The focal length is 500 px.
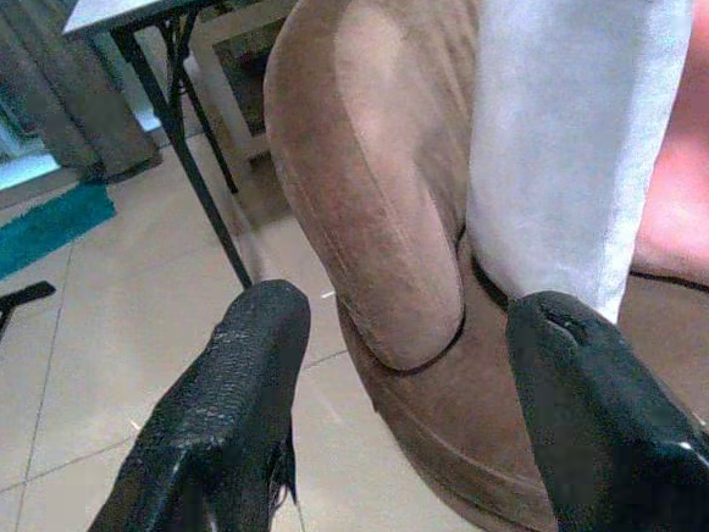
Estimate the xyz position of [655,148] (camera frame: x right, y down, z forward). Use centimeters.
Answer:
(23.8, -9.3, 38.7)

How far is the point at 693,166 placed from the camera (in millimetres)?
467

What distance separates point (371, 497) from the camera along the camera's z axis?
861mm

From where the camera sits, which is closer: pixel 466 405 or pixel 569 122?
pixel 569 122

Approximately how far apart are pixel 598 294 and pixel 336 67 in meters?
0.34

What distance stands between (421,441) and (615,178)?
0.36m

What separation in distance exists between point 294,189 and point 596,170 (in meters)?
0.27

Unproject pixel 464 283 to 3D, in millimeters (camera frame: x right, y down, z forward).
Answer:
(142, 23, 639)

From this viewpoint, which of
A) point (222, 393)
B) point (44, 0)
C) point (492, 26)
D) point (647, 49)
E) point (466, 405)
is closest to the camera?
point (222, 393)

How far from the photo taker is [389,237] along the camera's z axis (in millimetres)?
468

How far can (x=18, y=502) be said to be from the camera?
3.269 feet

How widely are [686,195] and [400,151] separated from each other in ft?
0.92

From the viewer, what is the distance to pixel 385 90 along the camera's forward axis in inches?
20.91

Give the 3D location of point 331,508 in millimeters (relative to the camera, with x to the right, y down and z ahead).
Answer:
(-40, 422, 863)

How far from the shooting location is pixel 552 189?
0.42m

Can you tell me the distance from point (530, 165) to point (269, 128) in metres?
0.27

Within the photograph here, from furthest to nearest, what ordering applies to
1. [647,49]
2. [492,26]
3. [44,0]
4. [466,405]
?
1. [44,0]
2. [466,405]
3. [492,26]
4. [647,49]

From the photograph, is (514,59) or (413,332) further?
(413,332)

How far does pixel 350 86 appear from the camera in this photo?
0.51 meters

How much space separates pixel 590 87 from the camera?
36.0 cm

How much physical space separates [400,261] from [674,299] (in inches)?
12.44

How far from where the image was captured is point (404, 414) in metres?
0.59
